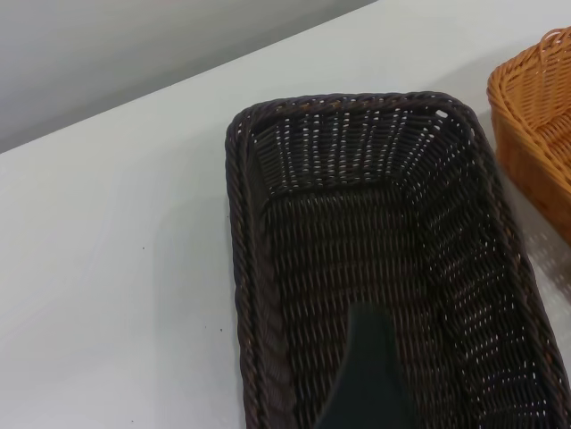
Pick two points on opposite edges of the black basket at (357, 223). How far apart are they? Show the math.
Actual size ≈ 20.8 cm
Edges: (234, 277), (527, 255)
Size in the image = √((527 − 234)² + (277 − 255)²) = 294 px
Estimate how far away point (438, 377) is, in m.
0.433
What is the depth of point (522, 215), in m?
0.518
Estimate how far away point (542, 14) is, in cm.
65.4
